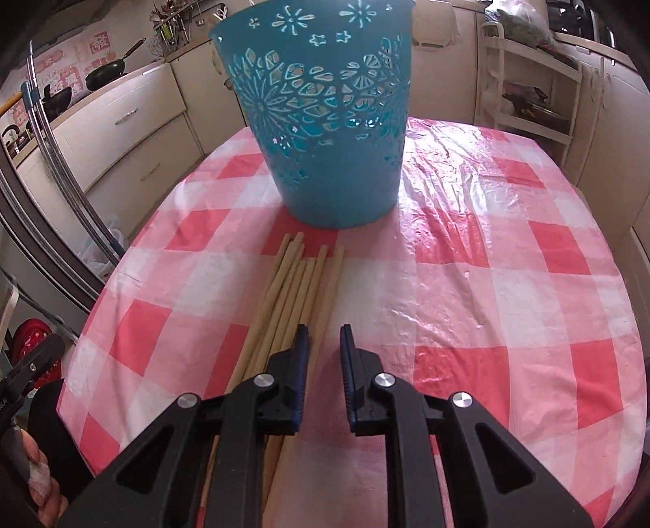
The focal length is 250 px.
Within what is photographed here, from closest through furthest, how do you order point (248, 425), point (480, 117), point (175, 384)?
1. point (248, 425)
2. point (175, 384)
3. point (480, 117)

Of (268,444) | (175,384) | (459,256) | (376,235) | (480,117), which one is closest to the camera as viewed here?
(268,444)

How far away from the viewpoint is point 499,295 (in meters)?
0.128

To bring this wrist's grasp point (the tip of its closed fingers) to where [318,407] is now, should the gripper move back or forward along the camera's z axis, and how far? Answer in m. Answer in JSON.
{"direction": "back", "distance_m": 0.019}

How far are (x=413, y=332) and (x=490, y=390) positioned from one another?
5.5cm

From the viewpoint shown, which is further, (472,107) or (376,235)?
(472,107)

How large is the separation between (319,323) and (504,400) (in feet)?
0.368

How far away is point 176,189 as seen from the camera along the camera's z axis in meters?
0.271

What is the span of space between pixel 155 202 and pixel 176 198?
3.616 ft

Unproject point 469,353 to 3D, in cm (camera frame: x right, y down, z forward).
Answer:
(7.6, 4.3, 11.2)

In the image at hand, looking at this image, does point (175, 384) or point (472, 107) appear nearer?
point (175, 384)

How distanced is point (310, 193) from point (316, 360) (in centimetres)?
10.5

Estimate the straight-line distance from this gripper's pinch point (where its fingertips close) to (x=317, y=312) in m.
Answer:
0.020

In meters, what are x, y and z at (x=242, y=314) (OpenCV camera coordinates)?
(-0.052, 0.027, 0.151)

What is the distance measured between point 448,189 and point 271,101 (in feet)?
0.543

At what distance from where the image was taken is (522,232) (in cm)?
15.4

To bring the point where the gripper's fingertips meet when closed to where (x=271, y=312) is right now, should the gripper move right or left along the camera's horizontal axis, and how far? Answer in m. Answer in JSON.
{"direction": "left", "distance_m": 0.034}

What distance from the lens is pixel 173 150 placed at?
1.075m

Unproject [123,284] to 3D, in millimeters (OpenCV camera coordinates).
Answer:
(-197, 13, 185)

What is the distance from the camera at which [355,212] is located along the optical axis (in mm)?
173

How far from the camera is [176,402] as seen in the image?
0.061 meters

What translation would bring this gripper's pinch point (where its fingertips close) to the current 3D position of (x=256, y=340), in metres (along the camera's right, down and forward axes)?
(-0.040, 0.003, 0.007)

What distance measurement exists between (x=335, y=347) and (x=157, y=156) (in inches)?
54.06

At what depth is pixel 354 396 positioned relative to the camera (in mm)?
77

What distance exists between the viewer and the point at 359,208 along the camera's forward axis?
170 millimetres

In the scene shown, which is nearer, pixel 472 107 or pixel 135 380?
pixel 135 380

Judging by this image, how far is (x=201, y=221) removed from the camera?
22.1 centimetres
